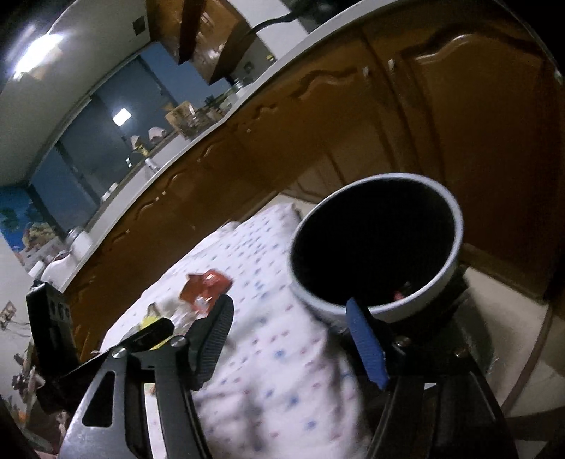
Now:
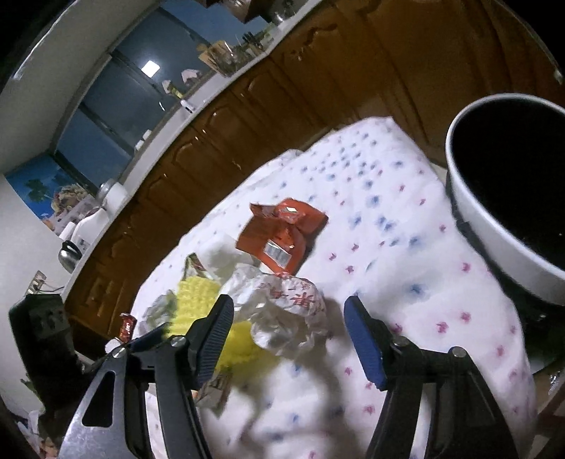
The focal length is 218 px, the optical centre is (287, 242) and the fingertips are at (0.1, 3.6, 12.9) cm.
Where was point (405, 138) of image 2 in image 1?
[291, 223]
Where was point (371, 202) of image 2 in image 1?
[256, 272]
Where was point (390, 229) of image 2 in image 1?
[260, 288]
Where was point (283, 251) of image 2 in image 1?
[205, 301]
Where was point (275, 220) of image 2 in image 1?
[200, 284]
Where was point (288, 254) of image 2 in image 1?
[207, 303]
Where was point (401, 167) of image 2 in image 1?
[276, 248]
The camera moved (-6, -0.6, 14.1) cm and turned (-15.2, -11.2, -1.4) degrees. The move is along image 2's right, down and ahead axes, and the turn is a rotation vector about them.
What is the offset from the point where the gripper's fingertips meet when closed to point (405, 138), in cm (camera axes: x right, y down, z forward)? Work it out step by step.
Match in image 1: (291, 223)
Lens distortion: too large to triangulate
Depth by eye: about 21.1 cm
Right of the camera: about 14.2 cm
Down from the camera: about -12.6 cm
Offset = (right, down, depth) - fingertips = (14.2, -12.6, 21.1) - (0.1, 3.6, 12.9) = (14.1, -16.2, 8.2) cm
Is that point where the fingertips would close? no
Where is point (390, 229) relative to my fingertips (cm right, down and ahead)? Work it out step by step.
Match in image 1: (260, 288)
Lens distortion: too large to triangulate
Depth by eye: about 15.6 cm
Right of the camera: about 8.0 cm
Down from the camera: about -1.0 cm
Offset = (right, down, depth) - fingertips = (8.0, -1.0, 15.6) - (0.1, 3.6, 12.9) = (7.9, -4.6, 2.7) cm
Is that point where the fingertips would close? no
